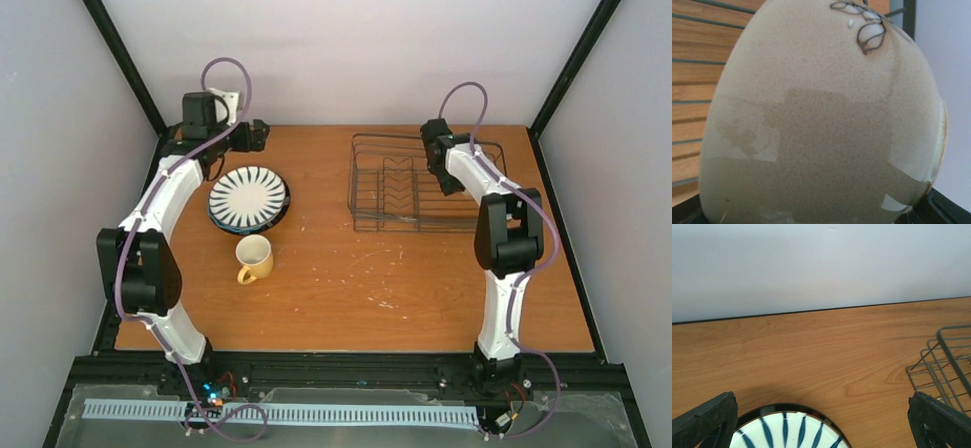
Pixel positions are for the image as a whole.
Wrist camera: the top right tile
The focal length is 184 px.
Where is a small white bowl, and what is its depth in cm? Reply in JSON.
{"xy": [821, 121], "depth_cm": 6.0}
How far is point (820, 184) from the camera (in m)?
0.061
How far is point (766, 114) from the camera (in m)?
0.058
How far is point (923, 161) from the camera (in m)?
0.067
